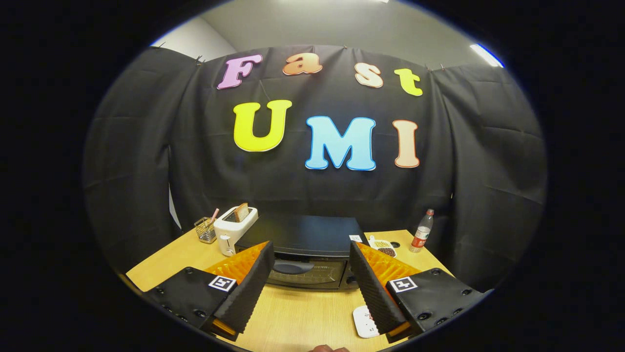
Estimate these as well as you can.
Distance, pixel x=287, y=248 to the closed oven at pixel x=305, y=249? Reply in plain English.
Best guess: 4.1 centimetres.
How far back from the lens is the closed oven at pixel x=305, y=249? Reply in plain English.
It's roughly 31.4 centimetres from the lens.
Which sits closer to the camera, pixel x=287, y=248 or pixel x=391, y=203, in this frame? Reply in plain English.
It looks like pixel x=287, y=248 is nearer.
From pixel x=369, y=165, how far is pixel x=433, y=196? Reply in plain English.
About 46.7 centimetres apart.
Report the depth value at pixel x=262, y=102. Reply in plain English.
Looks like 70.7 centimetres.
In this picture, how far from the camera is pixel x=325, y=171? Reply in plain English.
The camera is 75.0 centimetres from pixel x=325, y=171.
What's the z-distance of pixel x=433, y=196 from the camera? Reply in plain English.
Maybe 73.1 centimetres.
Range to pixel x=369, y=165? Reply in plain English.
Maybe 75.1 centimetres.
